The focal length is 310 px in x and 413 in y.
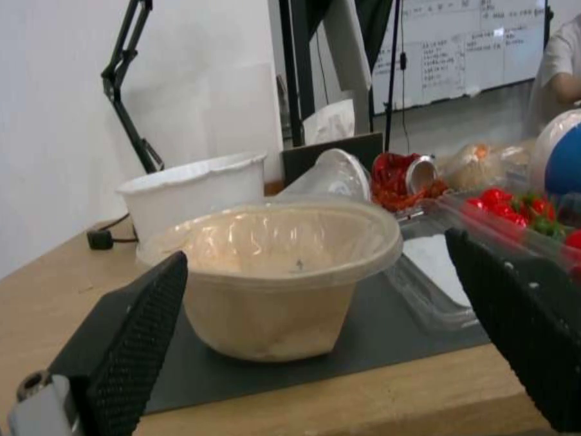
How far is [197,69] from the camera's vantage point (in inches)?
29.38

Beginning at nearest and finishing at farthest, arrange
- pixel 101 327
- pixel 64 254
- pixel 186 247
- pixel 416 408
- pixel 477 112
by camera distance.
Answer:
pixel 101 327 → pixel 416 408 → pixel 186 247 → pixel 64 254 → pixel 477 112

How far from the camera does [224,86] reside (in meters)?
0.71

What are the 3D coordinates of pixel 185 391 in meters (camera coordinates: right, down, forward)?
(-0.069, 0.087, 0.206)

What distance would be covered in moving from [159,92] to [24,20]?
1.033 feet

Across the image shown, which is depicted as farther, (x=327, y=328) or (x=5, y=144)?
(x=5, y=144)

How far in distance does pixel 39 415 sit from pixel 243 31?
76.8 centimetres

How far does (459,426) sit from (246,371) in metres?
0.13

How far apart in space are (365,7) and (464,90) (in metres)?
1.75

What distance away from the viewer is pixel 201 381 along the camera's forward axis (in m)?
0.21

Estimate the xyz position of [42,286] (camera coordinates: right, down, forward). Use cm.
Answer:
(-36.0, 7.5, 44.8)

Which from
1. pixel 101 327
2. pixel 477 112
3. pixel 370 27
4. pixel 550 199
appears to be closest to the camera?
pixel 101 327

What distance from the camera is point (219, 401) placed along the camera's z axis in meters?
0.20

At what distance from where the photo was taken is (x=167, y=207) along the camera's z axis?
1.272 feet

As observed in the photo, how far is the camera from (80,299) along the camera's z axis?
1.253 feet

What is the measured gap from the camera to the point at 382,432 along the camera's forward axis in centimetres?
16.4

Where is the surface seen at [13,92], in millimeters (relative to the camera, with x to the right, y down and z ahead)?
(-651, -221, 730)

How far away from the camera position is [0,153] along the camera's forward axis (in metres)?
0.75

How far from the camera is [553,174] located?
350 millimetres

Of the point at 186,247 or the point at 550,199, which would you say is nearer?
the point at 186,247

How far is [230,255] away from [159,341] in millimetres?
200

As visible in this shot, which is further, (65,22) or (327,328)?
(65,22)

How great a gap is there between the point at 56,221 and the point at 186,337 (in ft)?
2.41
